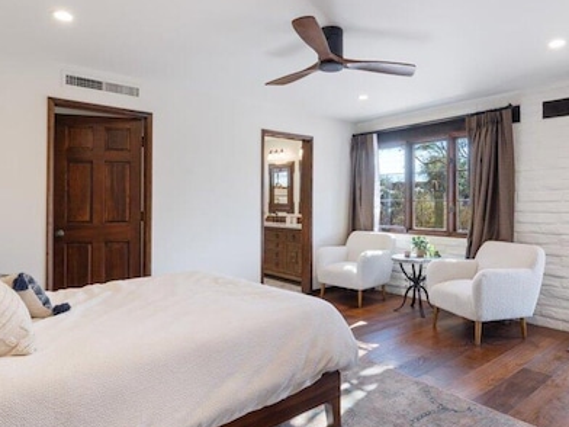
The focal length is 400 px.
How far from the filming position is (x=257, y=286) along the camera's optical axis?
8.15 feet

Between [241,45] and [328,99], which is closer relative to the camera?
[241,45]

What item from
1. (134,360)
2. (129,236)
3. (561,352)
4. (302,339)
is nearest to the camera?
(134,360)

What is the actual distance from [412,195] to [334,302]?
1.75m

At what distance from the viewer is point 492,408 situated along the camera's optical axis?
7.25ft

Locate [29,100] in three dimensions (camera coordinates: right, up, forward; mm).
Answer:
(-2079, 915, 3492)

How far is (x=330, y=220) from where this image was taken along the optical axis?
5535 mm

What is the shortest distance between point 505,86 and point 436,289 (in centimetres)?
213

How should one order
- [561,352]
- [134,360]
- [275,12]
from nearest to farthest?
[134,360], [275,12], [561,352]

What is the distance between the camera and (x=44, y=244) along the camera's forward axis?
3.53m

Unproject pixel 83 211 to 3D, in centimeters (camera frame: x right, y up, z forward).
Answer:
(-189, 1, 394)

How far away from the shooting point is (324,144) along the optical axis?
5.44 metres

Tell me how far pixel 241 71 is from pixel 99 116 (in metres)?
1.46

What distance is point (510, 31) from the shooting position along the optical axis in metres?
2.69

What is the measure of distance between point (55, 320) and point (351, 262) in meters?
3.79

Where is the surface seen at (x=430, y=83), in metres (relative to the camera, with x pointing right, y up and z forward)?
(1.44, 1.26, 3.86)

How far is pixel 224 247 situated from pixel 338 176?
6.71 ft

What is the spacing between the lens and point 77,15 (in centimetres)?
271

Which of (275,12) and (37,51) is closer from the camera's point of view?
(275,12)

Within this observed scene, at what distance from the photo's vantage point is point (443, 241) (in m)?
4.66

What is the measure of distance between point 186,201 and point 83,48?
1.60 m

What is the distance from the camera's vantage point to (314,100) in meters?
4.62
